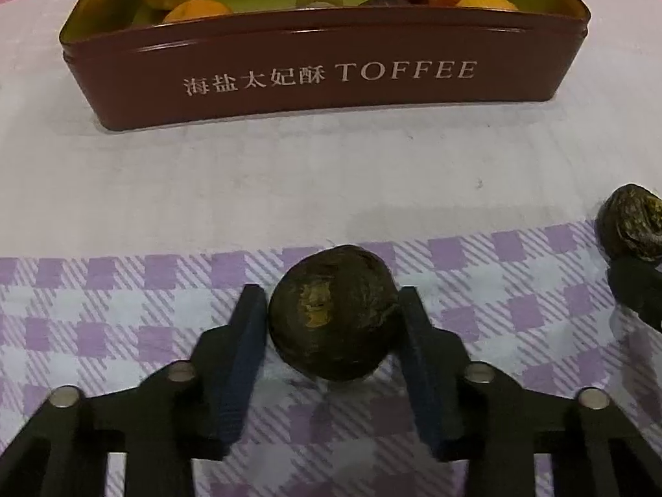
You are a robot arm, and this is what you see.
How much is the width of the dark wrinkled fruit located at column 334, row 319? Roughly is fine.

0.04 m

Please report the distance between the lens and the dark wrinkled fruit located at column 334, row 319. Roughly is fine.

0.10 m

